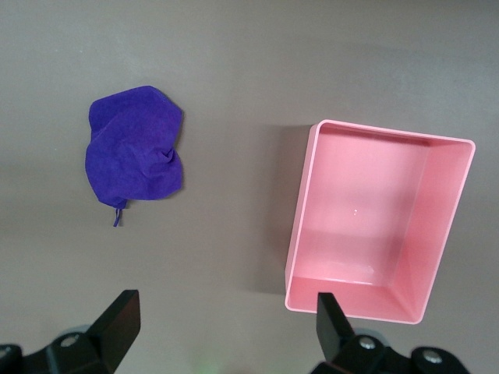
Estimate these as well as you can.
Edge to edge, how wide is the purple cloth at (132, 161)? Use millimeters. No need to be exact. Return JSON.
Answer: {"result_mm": 146}
